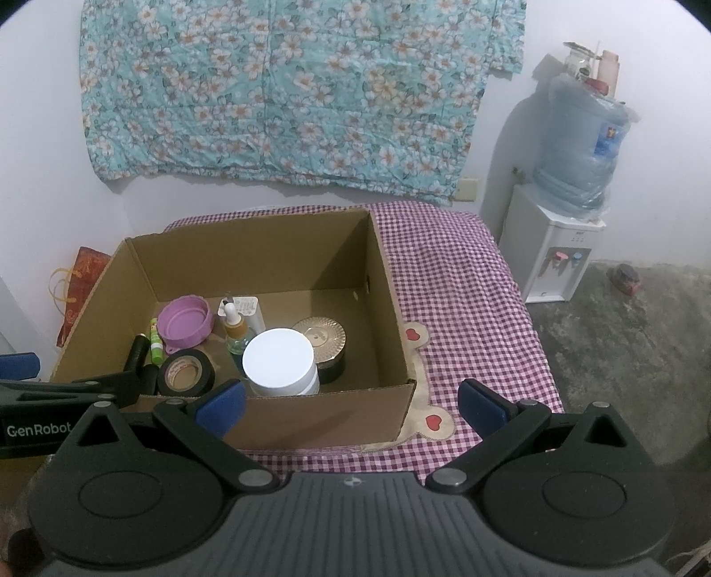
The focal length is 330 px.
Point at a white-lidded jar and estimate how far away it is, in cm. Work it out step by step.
Position in the image: (277, 359)
Edge pixels: (243, 366), (315, 359)
Size in pixels = √((315 − 243)² + (366 − 359)²) = 72 px
Physical size ≈ 5.0 cm
Distance from the camera = focal length × physical size / size in pixels = 330 × 5.0 / 72 = 22.9 cm
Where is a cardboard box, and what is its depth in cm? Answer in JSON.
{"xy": [324, 263], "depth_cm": 37.8}
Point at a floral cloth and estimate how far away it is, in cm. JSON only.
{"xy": [349, 92], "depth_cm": 76.1}
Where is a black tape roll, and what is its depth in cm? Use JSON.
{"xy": [186, 373], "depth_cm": 30.8}
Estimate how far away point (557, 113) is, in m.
0.679
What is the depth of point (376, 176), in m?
0.937
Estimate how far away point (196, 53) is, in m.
0.617
